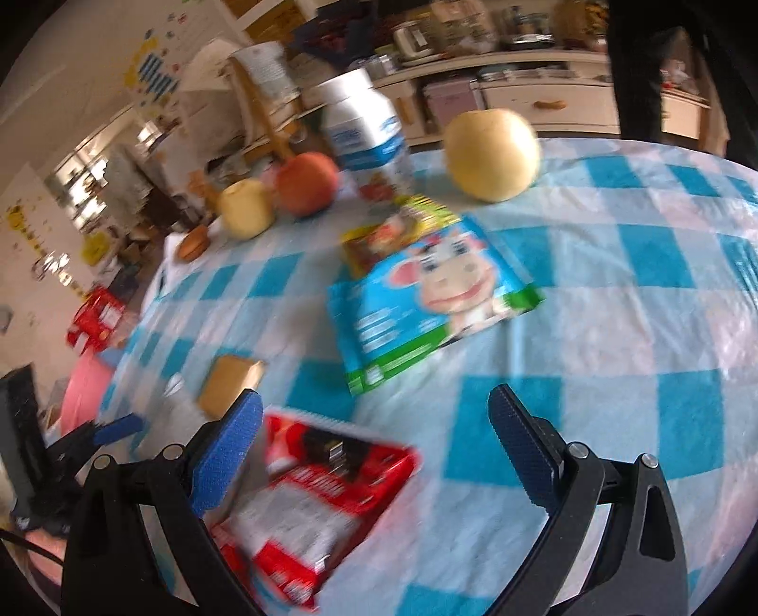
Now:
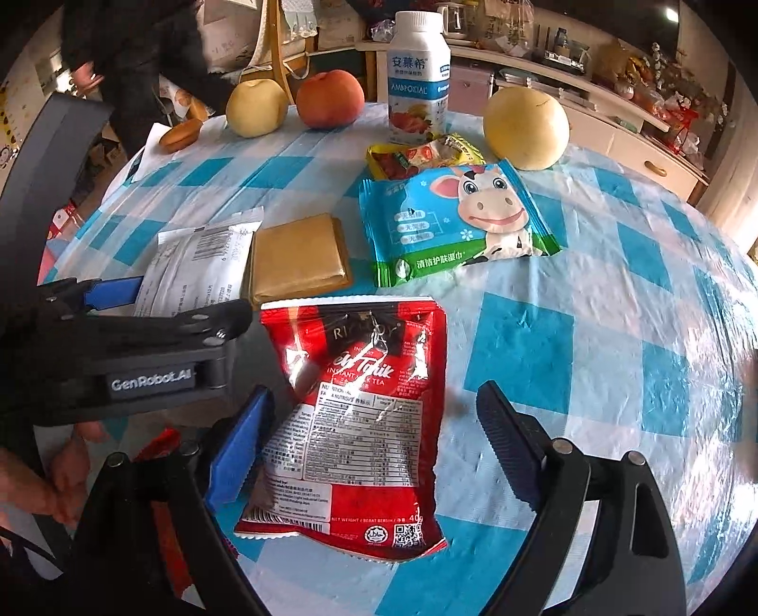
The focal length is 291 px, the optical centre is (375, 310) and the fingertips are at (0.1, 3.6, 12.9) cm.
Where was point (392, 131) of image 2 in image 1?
[367, 204]
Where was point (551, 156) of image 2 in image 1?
[523, 178]
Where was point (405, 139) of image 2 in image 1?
[379, 208]
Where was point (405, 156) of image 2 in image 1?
[366, 243]
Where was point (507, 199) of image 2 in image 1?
[469, 266]
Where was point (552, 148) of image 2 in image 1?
[521, 168]
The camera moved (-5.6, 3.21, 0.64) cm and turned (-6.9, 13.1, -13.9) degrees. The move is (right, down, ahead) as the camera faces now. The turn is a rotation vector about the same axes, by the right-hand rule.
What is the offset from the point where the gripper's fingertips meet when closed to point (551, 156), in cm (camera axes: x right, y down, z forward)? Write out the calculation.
In image 1: (523, 178)
Lens distortion: too large to triangulate
Depth ≈ 18.8 cm
Right of the camera ≈ 14.9 cm
Down from the camera ≈ -13.0 cm
Offset = (right, down, depth) − fingertips = (14.9, -13.0, 18.8) − (0.1, 3.6, 12.9) = (14.8, -16.6, 5.9) cm
Between the fingers? no
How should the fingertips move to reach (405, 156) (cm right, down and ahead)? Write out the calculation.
In image 1: (366, 243)
Lens distortion: large, but it has little effect on this depth
Without the rotation = (366, 243) rotated by (6.9, -13.1, 13.9) degrees = (319, 194)
Disparity in x = 319 − 405 = -86 px
Pixels from centre = 319 − 375 = -56 px
Depth = (focal length × move right − pixels from centre × move ahead) / disparity = (291 × (-5.6) − (-56) × 0.64) / (-86) = (-1629.6 − (-35.84)) / (-86) = -1593.76 / (-86) = 18.5 cm
Right of the camera ≈ 2.1 cm
Down from the camera ≈ -10.9 cm
Offset = (right, down, depth) − fingertips = (2.1, -10.9, 18.5) − (0.1, 3.6, 12.9) = (2.0, -14.5, 5.6) cm
Between the fingers? no
